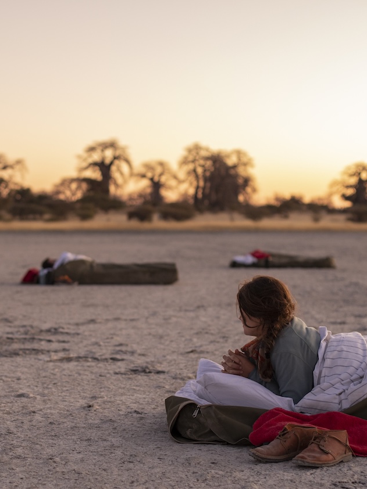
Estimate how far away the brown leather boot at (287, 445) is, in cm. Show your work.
Opposite edges: (261, 461), (312, 426)
Real span ≈ 29.5 cm
Span in pixels = √((312 - 261)² + (461 - 426)²) = 62 px
Focal length ≈ 670 px
Depth = focal length · real span / span in pixels = 670 · 29.5 / 62 = 318.8 cm
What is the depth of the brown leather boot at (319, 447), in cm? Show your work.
Opposite edges: (293, 458), (352, 458)
Real span ≈ 27.3 cm
Span in pixels = 352 - 293 = 59 px
Depth = focal length · real span / span in pixels = 670 · 27.3 / 59 = 310.0 cm
